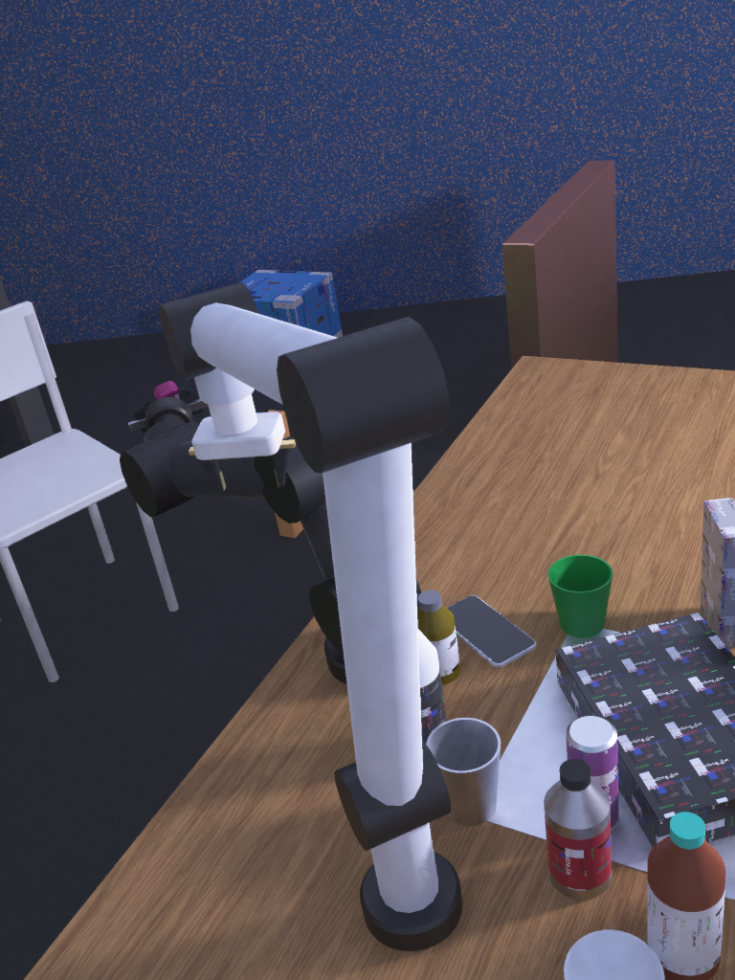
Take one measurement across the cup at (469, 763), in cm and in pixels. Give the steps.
Actual size ≈ 11.7 cm
Edge pixels: (456, 719), (487, 819)
Size in the image = sqrt((487 - 456)^2 + (819 - 719)^2) = 105 px
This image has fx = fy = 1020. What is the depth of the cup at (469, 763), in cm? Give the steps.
Depth = focal length * actual size / size in the image = 1020 * 11.7 / 105 = 113.7 cm
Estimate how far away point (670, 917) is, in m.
0.920
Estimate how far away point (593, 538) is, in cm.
159.5
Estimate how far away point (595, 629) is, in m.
1.392
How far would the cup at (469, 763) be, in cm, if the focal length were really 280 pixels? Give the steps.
Depth = focal length * actual size / size in the image = 280 * 11.7 / 105 = 31.2 cm
